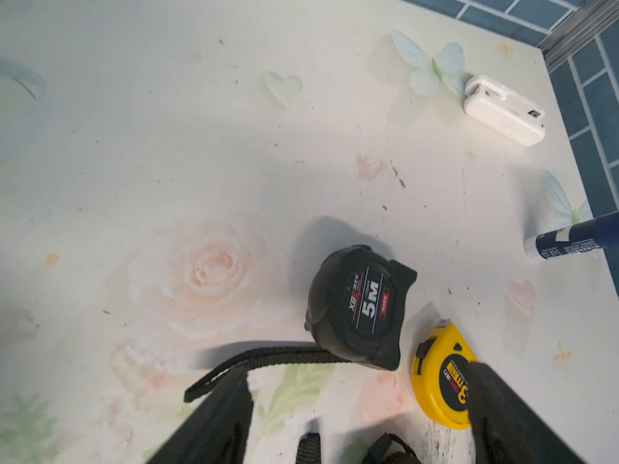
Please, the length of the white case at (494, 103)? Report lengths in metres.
Approx. 0.105 metres
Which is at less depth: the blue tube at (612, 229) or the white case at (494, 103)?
The blue tube
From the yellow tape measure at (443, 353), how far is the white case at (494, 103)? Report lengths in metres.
Approx. 0.254 metres
